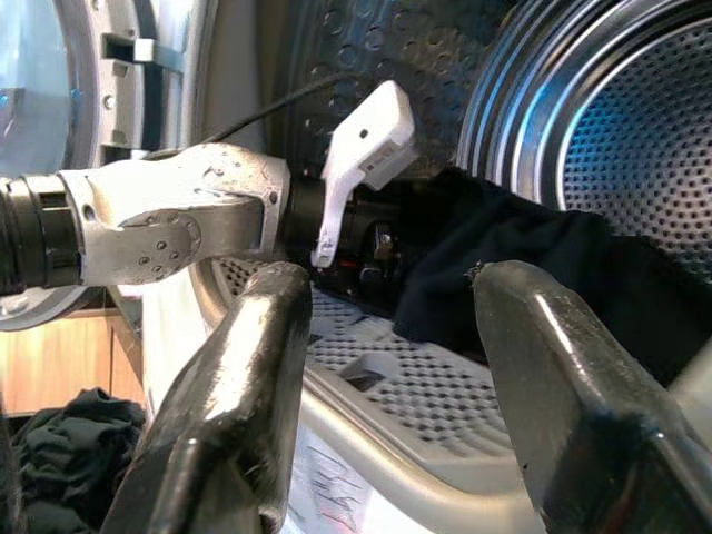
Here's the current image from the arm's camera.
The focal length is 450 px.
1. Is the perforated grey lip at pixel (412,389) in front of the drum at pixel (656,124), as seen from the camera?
Yep
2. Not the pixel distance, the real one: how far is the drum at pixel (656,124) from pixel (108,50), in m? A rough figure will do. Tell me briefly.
Measured in 3D, the distance from the drum at pixel (656,124) to pixel (108,50) is 0.61 m.
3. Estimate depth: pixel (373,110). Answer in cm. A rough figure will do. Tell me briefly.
Relative to the camera, pixel (373,110) sits at a depth of 25 cm.
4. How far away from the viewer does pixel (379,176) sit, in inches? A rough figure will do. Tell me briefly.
Pixel (379,176) has a depth from the camera of 10 in.
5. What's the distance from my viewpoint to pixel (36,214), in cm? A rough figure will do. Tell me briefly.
The camera sees pixel (36,214) at a depth of 20 cm.
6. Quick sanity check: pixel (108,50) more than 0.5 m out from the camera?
Nope
